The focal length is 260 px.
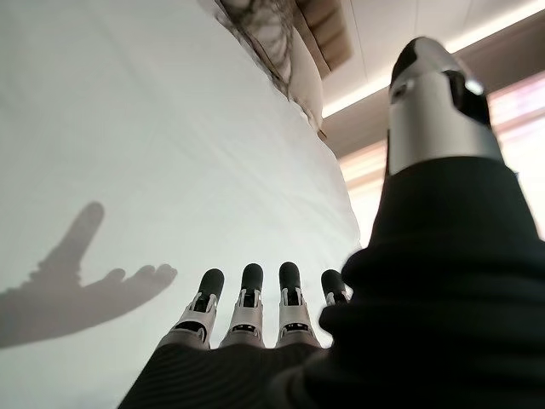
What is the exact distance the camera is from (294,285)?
5.75 inches

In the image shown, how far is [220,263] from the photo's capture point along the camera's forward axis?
1.105 ft

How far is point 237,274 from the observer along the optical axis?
35.6 centimetres
